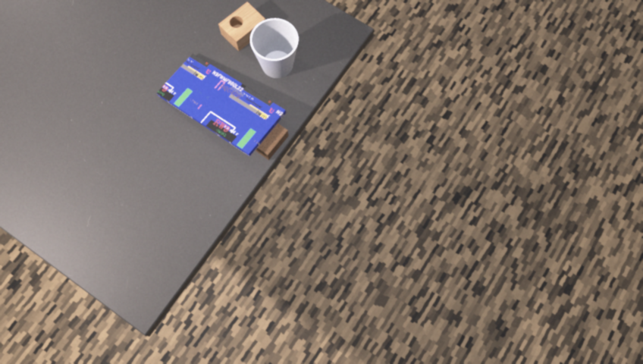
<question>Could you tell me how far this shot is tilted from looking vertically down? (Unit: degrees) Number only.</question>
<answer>17</answer>
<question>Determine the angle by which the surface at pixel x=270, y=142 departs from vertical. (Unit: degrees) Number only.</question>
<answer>89</answer>
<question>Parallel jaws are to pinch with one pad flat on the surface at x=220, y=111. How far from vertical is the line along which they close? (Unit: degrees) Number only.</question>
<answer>9</answer>
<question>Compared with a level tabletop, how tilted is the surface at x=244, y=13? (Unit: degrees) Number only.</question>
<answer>1</answer>
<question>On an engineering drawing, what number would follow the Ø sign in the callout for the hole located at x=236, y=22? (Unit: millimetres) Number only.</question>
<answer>26</answer>
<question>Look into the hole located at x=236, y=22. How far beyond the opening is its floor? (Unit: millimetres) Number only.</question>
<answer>28</answer>
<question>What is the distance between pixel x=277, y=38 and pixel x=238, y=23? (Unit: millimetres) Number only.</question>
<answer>97</answer>
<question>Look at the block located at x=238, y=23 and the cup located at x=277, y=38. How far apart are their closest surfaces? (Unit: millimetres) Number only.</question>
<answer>36</answer>
